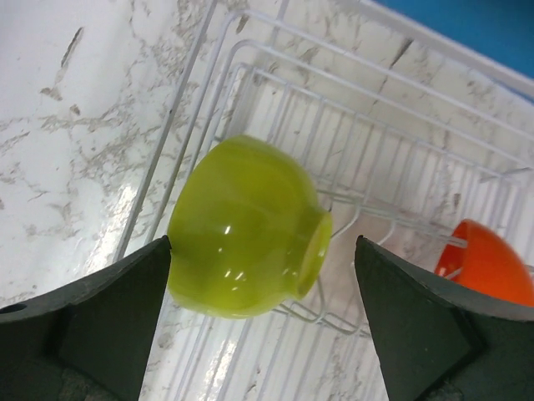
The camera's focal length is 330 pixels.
After turning this image 90 degrees to the right, is the glossy red-orange bowl located at 494,271 in the top or bottom half?
[A] top [B] bottom
[B]
For someone standing in front of the camera and facing it, is the glossy red-orange bowl located at 494,271 to their left or right?
[A] left [B] right
[A]
